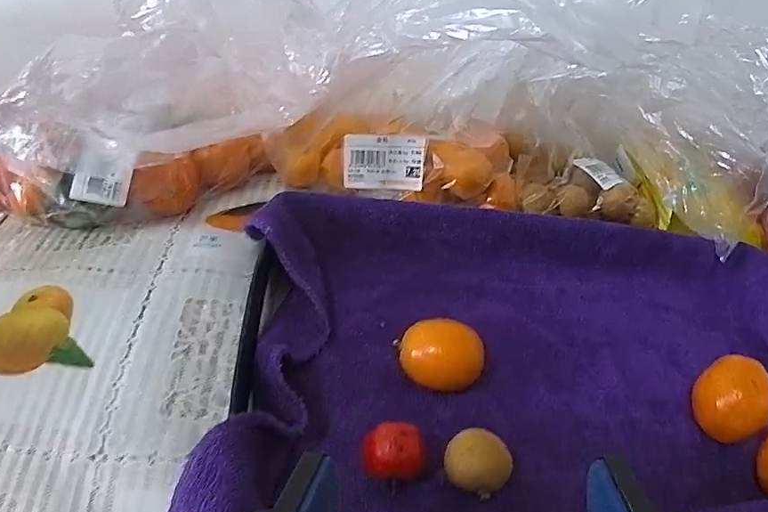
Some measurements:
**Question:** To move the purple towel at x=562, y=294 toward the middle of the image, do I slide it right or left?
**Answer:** Left

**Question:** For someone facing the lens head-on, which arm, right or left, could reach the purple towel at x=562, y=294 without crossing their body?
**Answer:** Left

